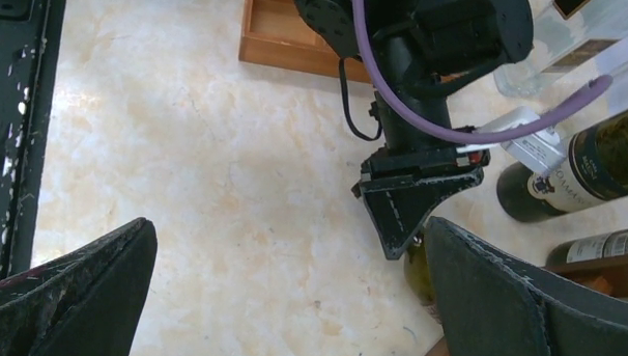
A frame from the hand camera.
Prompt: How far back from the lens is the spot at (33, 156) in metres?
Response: Approx. 0.419 meters.

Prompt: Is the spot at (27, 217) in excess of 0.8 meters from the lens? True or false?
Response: False.

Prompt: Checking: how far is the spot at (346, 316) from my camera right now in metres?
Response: Approx. 0.452 meters.

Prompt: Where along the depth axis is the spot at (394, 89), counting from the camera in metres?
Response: Approx. 0.349 meters.

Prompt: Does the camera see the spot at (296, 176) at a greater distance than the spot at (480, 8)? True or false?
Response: True.

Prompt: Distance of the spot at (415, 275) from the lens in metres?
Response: Approx. 0.430 meters.

